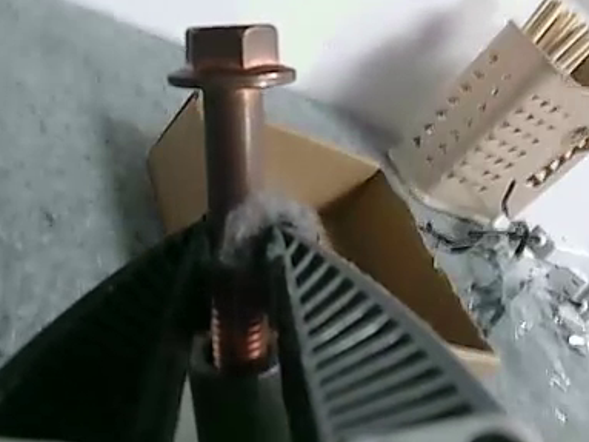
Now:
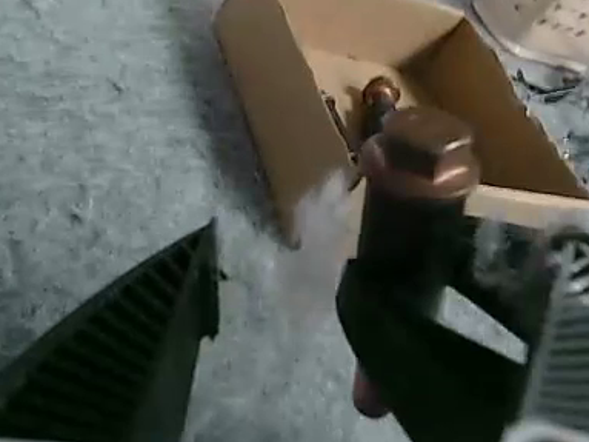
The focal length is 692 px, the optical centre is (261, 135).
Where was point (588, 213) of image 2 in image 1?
[489, 365]
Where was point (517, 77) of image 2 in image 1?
[426, 228]
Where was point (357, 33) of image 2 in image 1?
[283, 175]
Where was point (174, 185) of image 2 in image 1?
hidden
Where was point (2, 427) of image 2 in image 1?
on the gripper
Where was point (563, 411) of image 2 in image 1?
on the gripper
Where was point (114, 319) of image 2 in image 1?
on the gripper
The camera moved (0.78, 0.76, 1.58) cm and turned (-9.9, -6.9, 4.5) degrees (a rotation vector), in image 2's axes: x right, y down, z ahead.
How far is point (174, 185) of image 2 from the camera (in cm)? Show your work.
Same point in image 1: hidden, so can't triangulate
Estimated depth ≈ 27.0 cm
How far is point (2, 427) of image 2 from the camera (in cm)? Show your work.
Same point in image 1: it moves with the camera, so can't triangulate
Estimated depth ≈ 8.1 cm
